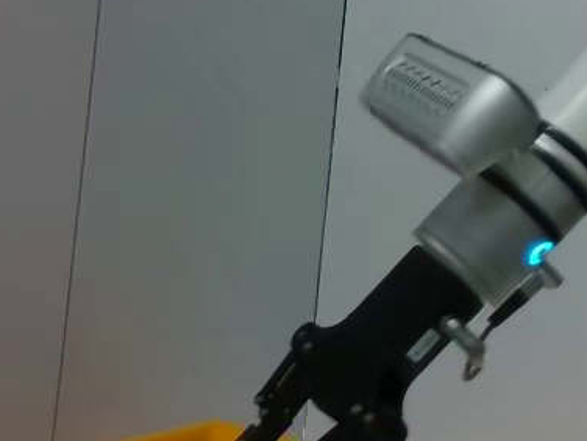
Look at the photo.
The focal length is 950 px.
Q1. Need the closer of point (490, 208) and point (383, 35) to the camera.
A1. point (490, 208)

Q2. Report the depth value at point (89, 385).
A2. ~71.4 cm

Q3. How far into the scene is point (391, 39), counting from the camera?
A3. ~102.3 cm

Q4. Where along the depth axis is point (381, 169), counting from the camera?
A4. ~102.0 cm

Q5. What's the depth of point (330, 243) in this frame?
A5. ~103.8 cm

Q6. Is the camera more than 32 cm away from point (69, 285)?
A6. yes

